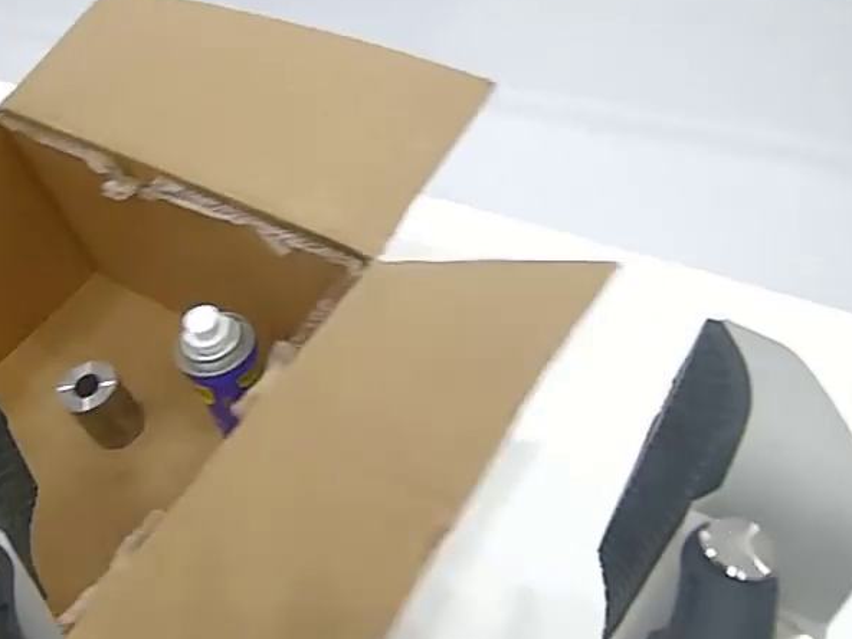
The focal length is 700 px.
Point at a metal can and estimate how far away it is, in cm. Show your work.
Location: (216, 350)
Edge pixels: (193, 380), (257, 338)
Apparent span = sqrt((257 - 193)^2 + (380 - 338)^2) = 77 px
True span ≈ 3.9 cm
Distance = focal length * true span / apparent span = 700 * 3.9 / 77 = 35.5 cm
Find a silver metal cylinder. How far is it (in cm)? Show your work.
Location: (88, 393)
Edge pixels: (75, 367), (129, 444)
Apparent span = sqrt((129 - 75)^2 + (444 - 367)^2) = 94 px
True span ≈ 6.0 cm
Distance = focal length * true span / apparent span = 700 * 6.0 / 94 = 44.7 cm
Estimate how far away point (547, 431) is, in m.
0.428
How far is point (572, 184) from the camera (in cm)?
144.2
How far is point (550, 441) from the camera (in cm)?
42.3
